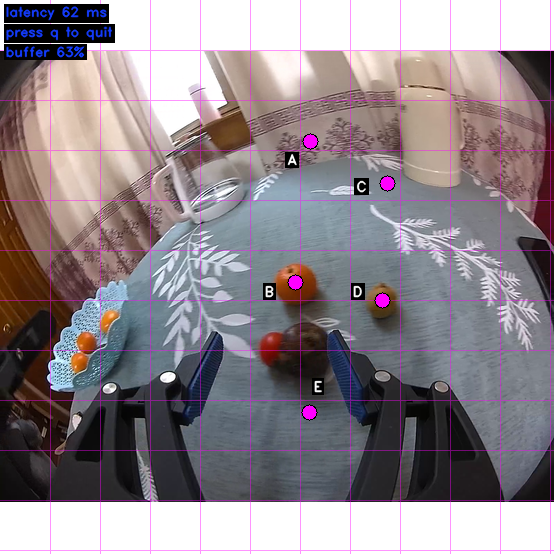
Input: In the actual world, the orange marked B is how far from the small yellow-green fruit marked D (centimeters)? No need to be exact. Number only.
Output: 8
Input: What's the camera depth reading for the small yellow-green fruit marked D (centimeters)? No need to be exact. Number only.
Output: 15
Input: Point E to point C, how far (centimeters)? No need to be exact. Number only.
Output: 37
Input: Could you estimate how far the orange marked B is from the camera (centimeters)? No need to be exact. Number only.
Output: 19
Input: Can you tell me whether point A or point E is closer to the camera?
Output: point E
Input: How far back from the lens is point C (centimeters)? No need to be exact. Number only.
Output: 32
